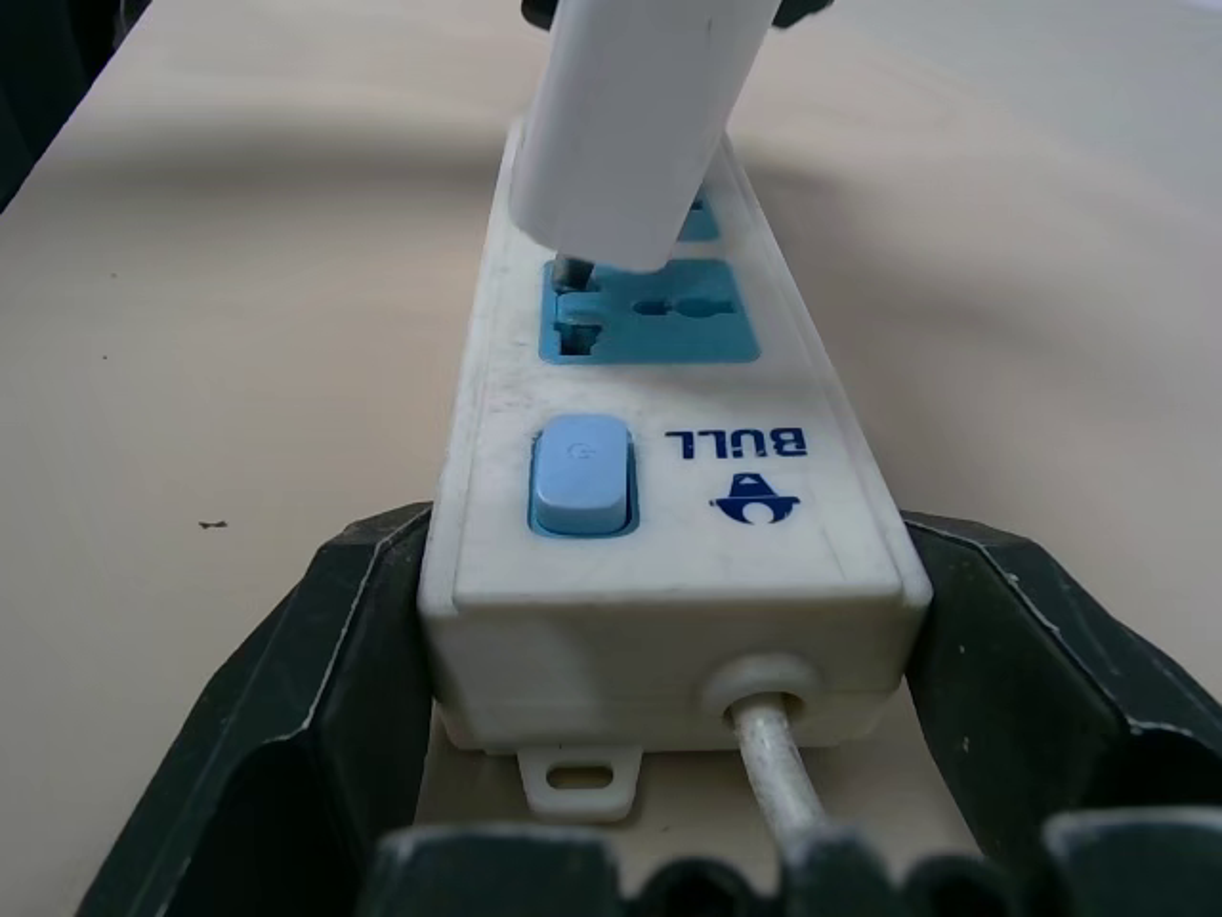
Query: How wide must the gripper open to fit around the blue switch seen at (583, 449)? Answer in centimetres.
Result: The true width of the blue switch seen at (583, 449) is 1.0 cm.
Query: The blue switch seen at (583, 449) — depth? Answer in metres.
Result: The estimated depth of the blue switch seen at (583, 449) from the camera is 0.085 m.
